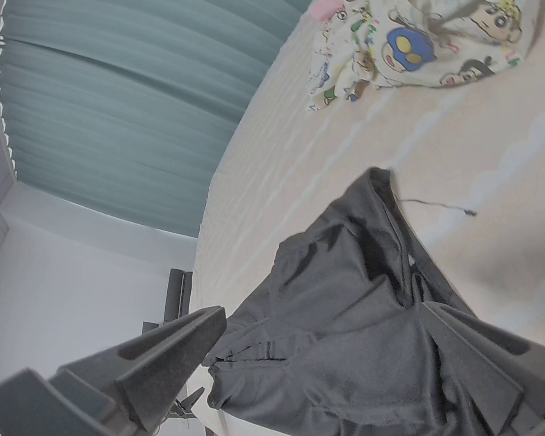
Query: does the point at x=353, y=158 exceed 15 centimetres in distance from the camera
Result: yes
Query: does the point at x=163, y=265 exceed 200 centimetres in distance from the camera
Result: yes
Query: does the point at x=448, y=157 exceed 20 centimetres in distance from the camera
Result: no
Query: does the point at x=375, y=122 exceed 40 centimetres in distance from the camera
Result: no
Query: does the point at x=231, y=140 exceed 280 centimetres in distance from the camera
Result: no
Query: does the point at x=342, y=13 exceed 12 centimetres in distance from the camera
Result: yes
